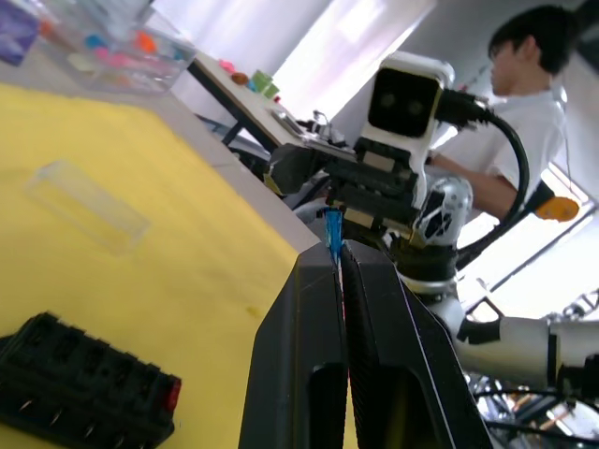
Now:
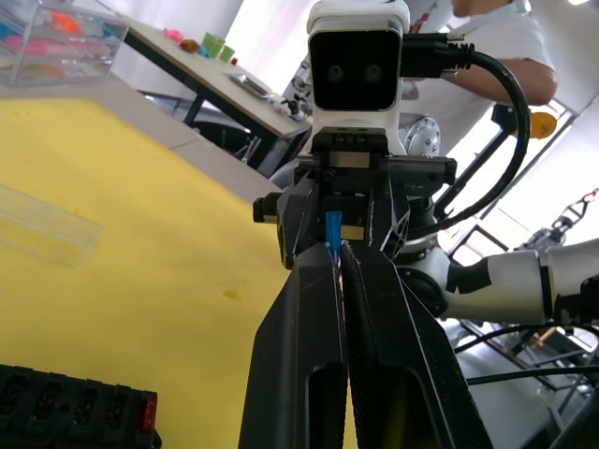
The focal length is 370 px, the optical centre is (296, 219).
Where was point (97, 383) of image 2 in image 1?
[133, 358]
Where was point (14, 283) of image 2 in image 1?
[70, 257]
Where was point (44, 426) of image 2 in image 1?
[88, 383]
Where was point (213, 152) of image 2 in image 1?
[248, 178]
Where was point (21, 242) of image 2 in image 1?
[80, 223]
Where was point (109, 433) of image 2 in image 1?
[138, 404]
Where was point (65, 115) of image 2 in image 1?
[128, 120]
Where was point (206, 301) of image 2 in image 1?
[227, 311]
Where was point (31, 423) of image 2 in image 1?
[78, 377]
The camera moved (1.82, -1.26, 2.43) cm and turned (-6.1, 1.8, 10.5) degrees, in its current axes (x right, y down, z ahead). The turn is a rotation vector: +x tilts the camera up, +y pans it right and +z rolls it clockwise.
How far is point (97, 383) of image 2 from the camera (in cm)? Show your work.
In image 1: (133, 358)
Lens distortion: small
With the camera's turn undone = (133, 358) rotated by (6.1, -1.8, -10.5) degrees = (149, 344)
Parallax in x = 149 - 97 = 52 px
Pixels from centre = 149 - 296 = -147 px
Depth = (focal length * move right - pixels from centre * move ahead) / parallax = (370 * 1.82 - (-147) * 2.43) / 52 = (673.4 - (-357.21)) / 52 = 1030.61 / 52 = 19.8 cm
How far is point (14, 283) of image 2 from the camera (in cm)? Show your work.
In image 1: (70, 257)
Lens distortion: small
With the camera's turn undone = (70, 257) rotated by (6.1, -1.8, -10.5) degrees = (64, 260)
Parallax in x = 64 - 14 = 50 px
Pixels from centre = 64 - 296 = -232 px
Depth = (focal length * move right - pixels from centre * move ahead) / parallax = (370 * 1.82 - (-232) * 2.43) / 50 = (673.4 - (-563.76)) / 50 = 1237.16 / 50 = 24.7 cm
